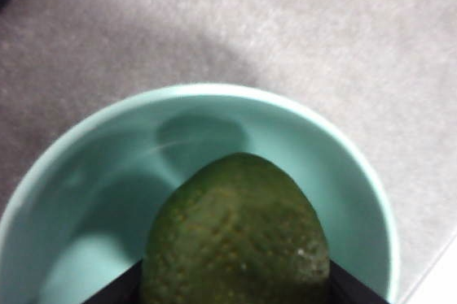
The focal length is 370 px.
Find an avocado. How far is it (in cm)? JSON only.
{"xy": [234, 288], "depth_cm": 7.9}
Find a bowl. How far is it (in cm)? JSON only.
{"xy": [80, 212], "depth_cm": 13.3}
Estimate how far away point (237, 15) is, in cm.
15.2
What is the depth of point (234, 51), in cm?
15.4
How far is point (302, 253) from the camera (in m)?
0.087
